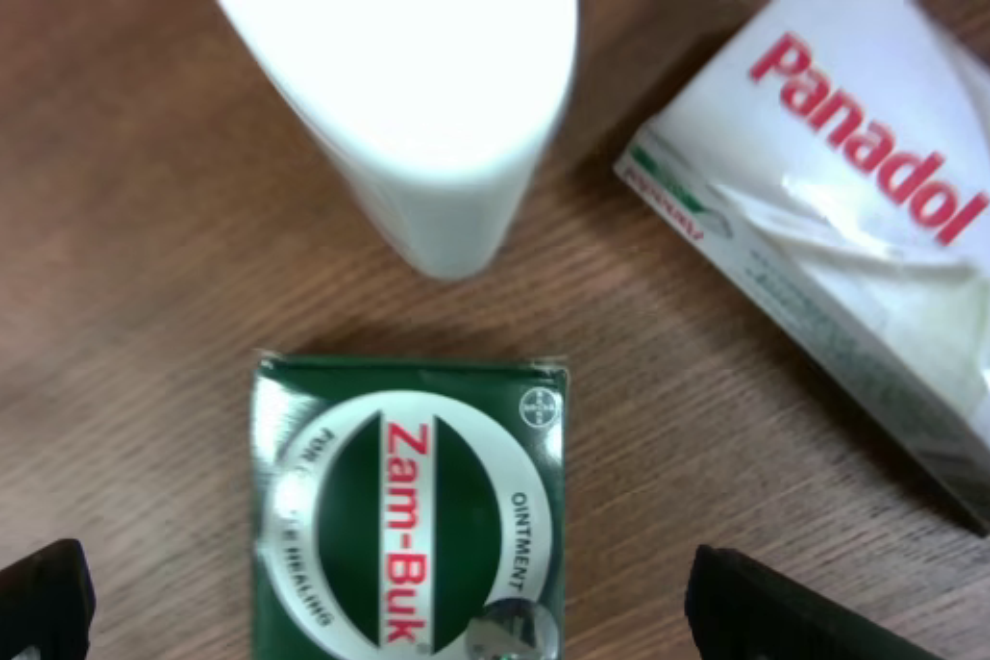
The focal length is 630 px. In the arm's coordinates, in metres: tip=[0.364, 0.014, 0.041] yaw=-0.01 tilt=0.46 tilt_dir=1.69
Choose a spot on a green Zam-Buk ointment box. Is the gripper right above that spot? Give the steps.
Green Zam-Buk ointment box: at (408, 472)
Where the gripper would land: (412, 532)
Error right in the picture ≈ -0.001 m
Error up in the picture ≈ 0.011 m
Picture right, in the arm's axes = (cos(yaw), sin(yaw)) = (cos(-0.01), sin(-0.01)) = (1.000, -0.010)
Picture up, in the arm's axes = (-sin(yaw), cos(yaw)) = (0.010, 1.000)
Move = error right * picture right + error up * picture up = -0.001 * (1.000, -0.010) + 0.011 * (0.010, 1.000) = (-0.001, 0.011) m
Target = tip + move = (0.364, 0.014) + (-0.001, 0.011) = (0.363, 0.025) m
Distance to move = sqrt((-0.001)^2 + 0.011^2) = 0.011 m
Lined up (within 0.02 m)? 0.011 < 0.02, so yes
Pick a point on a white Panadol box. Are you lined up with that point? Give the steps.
White Panadol box: at (827, 162)
Where the gripper would land: (412, 532)
Error right in the picture ≈ 0.075 m
Error up in the picture ≈ 0.069 m
Picture right, in the arm's axes = (cos(yaw), sin(yaw)) = (cos(-0.01), sin(-0.01)) = (1.000, -0.010)
Picture up, in the arm's axes = (-sin(yaw), cos(yaw)) = (0.010, 1.000)
Move = error right * picture right + error up * picture up = 0.075 * (1.000, -0.010) + 0.069 * (0.010, 1.000) = (0.076, 0.068) m
Target = tip + move = (0.364, 0.014) + (0.076, 0.068) = (0.440, 0.082) m
Distance to move = sqrt(0.076^2 + 0.068^2) = 0.102 m
Lined up (within 0.02 m)? 0.102 >= 0.02, so no
